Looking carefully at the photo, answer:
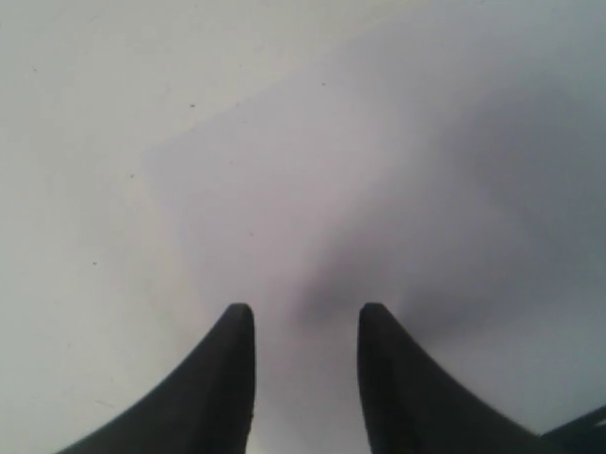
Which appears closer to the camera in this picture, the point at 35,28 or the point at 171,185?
the point at 171,185

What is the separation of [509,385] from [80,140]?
0.145 metres

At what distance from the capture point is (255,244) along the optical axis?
14.3cm

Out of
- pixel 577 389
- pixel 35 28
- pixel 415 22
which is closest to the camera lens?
pixel 577 389

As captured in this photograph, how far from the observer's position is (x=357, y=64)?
0.147 metres

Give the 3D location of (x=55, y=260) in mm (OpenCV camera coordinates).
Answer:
(-76, 10, 152)

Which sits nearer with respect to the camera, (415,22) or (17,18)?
(415,22)

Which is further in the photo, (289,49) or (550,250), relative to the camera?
(289,49)

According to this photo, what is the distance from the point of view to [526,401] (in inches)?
5.01

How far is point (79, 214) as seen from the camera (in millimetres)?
153

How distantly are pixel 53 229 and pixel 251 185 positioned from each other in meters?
0.064

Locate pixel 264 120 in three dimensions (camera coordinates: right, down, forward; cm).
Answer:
(-1.2, -3.3, 14.9)

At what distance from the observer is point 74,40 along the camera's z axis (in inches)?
6.52

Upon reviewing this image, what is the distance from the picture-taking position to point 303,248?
140mm

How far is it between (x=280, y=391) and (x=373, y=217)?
0.178 feet

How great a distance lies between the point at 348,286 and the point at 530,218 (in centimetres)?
5.2

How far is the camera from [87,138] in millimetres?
157

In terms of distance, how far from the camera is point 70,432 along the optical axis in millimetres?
142

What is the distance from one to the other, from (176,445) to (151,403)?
0.014 meters

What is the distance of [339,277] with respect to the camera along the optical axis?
0.451 ft

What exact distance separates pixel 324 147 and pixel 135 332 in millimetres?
77

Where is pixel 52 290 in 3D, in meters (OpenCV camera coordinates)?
(-0.076, 0.019, 0.150)

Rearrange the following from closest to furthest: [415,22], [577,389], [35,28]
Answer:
1. [577,389]
2. [415,22]
3. [35,28]
